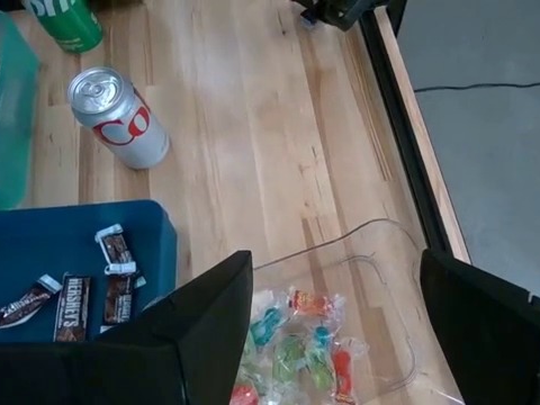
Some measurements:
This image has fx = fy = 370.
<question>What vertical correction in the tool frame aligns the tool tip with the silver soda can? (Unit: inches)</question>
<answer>Up 0.3 inches.</answer>
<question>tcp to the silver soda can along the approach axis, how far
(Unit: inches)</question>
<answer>10.7 inches.</answer>
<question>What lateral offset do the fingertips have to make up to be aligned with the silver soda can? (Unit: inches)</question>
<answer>Left 7.9 inches.</answer>
